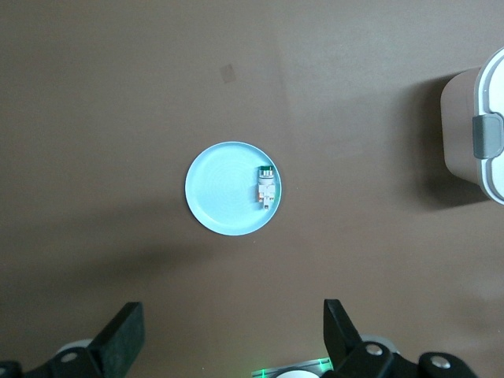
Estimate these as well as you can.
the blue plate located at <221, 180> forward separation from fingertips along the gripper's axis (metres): 0.441
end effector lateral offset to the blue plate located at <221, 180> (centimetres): left: 5.5
